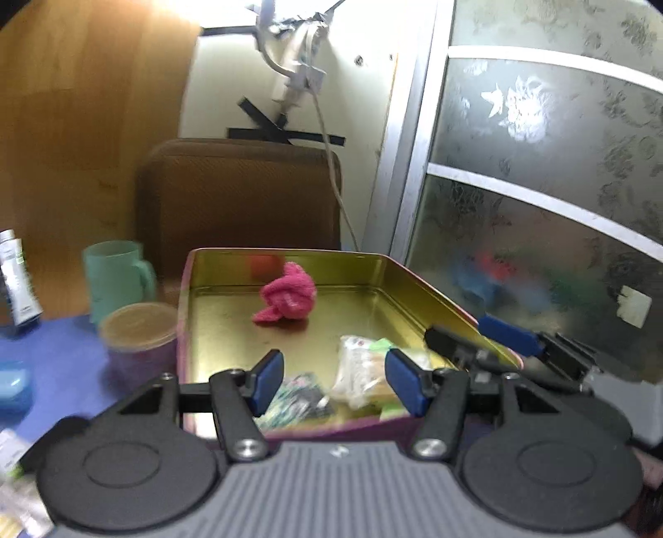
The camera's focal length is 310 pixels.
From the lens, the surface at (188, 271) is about 31.8 centimetres away.
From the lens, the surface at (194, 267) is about 37.1 centimetres away.
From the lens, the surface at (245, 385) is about 10.0 centimetres away.
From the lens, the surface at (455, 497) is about 4.5 centimetres away.
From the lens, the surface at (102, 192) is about 32.0 centimetres away.
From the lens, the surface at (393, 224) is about 66.2 centimetres away.
